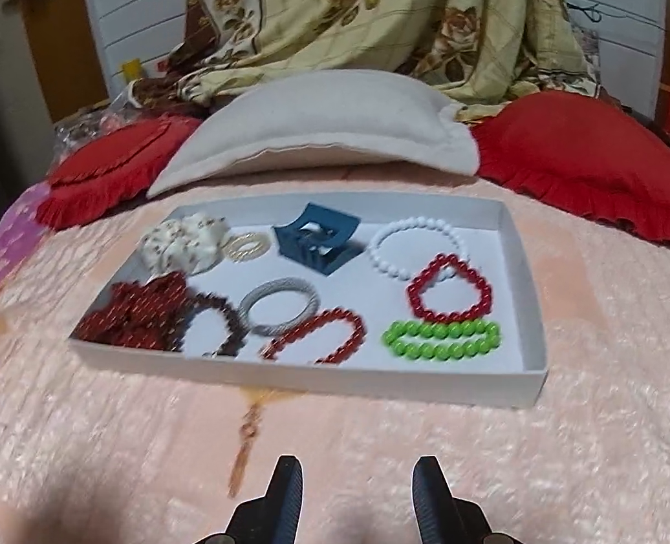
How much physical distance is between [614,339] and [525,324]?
0.248ft

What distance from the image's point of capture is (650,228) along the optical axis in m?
0.338

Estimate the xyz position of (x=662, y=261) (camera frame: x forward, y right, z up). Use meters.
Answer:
(0.311, 0.333, 0.035)

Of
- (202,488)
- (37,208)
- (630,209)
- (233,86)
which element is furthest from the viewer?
(233,86)

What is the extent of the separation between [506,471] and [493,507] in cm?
2.2

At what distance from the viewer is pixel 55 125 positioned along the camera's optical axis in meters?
1.248

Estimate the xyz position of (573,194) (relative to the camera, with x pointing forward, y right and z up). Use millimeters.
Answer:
(391, 264, 102)

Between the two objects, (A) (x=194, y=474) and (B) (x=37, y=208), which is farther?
(B) (x=37, y=208)

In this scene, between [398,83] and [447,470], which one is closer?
[447,470]

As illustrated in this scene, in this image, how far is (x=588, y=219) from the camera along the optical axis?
1.233 feet

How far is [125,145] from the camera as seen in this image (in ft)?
1.831

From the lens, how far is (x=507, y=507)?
157 millimetres

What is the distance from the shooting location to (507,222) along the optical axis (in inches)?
13.00

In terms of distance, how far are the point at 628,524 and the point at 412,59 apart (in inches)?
38.95

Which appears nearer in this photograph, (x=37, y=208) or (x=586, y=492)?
(x=586, y=492)

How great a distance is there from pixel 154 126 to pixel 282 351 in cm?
52.5

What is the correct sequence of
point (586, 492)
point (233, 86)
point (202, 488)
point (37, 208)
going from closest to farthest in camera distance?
point (586, 492)
point (202, 488)
point (37, 208)
point (233, 86)

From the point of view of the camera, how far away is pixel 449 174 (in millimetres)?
457

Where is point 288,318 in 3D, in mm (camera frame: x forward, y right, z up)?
(285, -33, -33)

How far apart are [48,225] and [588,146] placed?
0.786 m

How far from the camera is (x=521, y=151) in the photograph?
447mm

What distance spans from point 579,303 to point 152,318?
0.323 m

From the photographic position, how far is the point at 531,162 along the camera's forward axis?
0.434 metres
